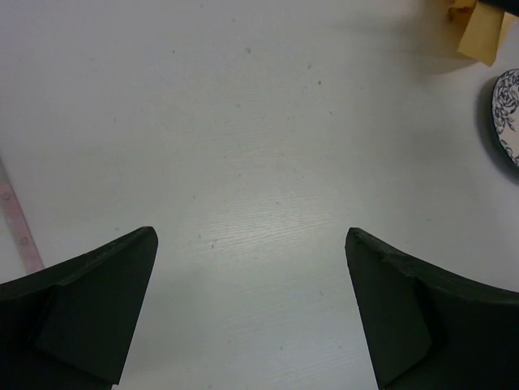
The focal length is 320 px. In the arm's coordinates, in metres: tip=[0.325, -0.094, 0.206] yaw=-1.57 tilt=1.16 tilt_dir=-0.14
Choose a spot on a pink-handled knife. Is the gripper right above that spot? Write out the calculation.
Pink-handled knife: pixel (15, 217)
Where the gripper would land: (196, 259)
Gap right in the image ≈ -0.171 m
Gap up in the image ≈ 0.035 m
Image right, in the arm's axes = (cos(yaw), sin(yaw)) = (cos(-1.57), sin(-1.57)) = (0.001, -1.000)
Image up, in the arm's axes = (-sin(yaw), cos(yaw)) = (1.000, 0.001)
Move = gap right × image right + gap up × image up = -0.171 × (0.001, -1.000) + 0.035 × (1.000, 0.001) = (0.035, 0.171) m
New position = tip + move = (0.325, -0.094) + (0.035, 0.171) = (0.360, 0.077) m
Length of the move = √(0.035² + 0.171²) = 0.175 m
Lined up (within 0.02 m)? 0.175 ≥ 0.02, so no
